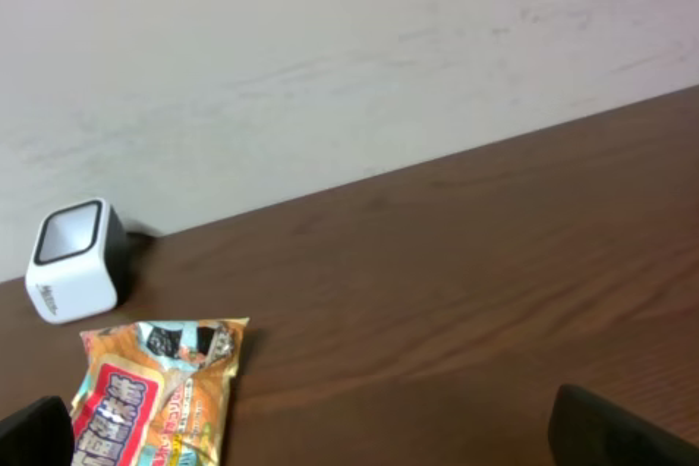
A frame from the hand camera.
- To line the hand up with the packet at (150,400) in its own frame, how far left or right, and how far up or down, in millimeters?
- 99mm left, 140mm down.
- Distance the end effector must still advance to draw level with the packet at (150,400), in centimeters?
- 17cm.
